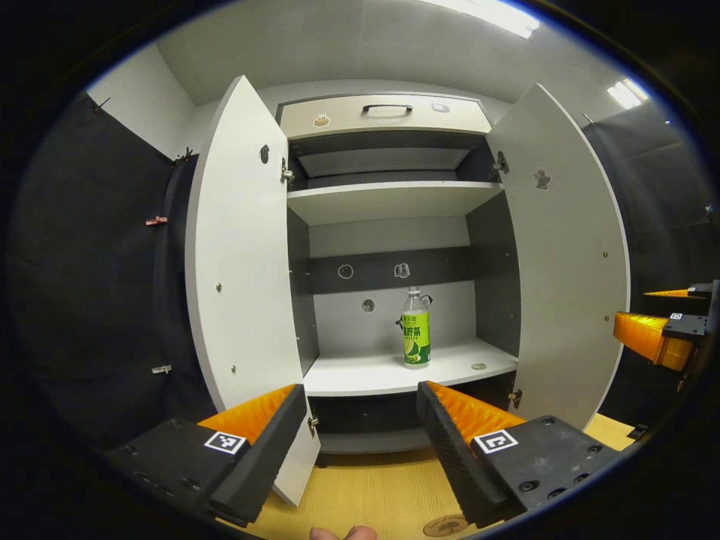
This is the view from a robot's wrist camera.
the spot at x=292, y=365 distance from the spot at x=271, y=343 (inches) ... 4
the spot at x=542, y=260 distance from the spot at x=208, y=136 (inches) ... 22
the spot at x=176, y=376 distance from the spot at x=472, y=157 (inches) ... 55
d_depth(the spot at x=271, y=343, the spot at x=208, y=136) (inches) ... 6
the spot at x=292, y=365 range from camera (inches) ... 16
farther of the spot at x=472, y=157 and the spot at x=281, y=364 ... spot at x=472, y=157
range to the spot at x=542, y=260 (inches) ... 14
the spot at x=176, y=376 depth estimate (inches) ... 27
